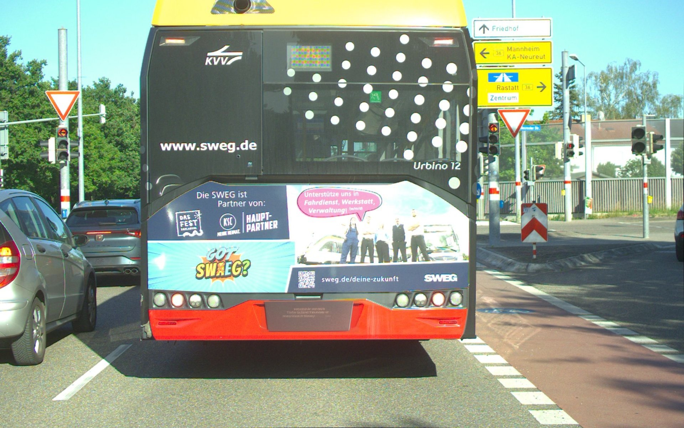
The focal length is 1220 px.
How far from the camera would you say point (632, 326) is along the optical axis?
13973 mm

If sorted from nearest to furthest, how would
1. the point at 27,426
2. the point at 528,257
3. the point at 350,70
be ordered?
the point at 27,426 → the point at 350,70 → the point at 528,257

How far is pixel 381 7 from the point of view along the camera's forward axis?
906 centimetres

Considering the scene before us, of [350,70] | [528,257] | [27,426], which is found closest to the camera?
[27,426]

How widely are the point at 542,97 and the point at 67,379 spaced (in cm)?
2223

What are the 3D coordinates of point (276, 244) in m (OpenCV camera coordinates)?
(-0.47, 0.26, 9.06)

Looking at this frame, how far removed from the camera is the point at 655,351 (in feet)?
38.9

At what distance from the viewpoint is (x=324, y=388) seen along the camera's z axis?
9454 millimetres

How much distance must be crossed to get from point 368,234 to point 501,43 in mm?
22325

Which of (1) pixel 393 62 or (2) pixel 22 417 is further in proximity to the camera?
(1) pixel 393 62

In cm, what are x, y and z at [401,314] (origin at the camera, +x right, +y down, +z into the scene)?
(46, 77, 908)

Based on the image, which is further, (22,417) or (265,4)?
(265,4)

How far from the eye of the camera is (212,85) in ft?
29.7

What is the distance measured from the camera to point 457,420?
830 cm

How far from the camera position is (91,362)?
1103 cm

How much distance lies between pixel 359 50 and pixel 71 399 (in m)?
3.31

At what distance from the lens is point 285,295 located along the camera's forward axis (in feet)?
29.7

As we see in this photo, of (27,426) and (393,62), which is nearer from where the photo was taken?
(27,426)

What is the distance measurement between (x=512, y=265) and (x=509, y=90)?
794 cm

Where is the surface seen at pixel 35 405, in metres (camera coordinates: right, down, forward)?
(-2.20, 1.41, 8.85)

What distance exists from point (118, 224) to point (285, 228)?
10.8m

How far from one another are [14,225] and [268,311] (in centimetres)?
285

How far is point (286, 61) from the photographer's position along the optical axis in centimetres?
907
